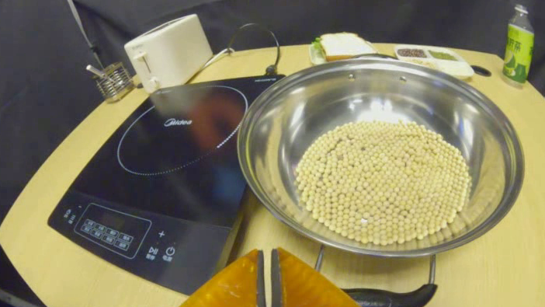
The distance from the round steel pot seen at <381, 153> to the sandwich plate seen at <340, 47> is 34.3 cm.
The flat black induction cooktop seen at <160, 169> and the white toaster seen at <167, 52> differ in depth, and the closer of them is the flat black induction cooktop.
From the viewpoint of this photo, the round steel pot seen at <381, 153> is 25.8 cm away.
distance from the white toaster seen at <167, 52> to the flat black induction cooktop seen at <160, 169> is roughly 34.4 cm
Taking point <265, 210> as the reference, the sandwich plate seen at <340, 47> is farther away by 22.7 cm.
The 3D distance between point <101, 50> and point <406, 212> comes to 104.1 cm.
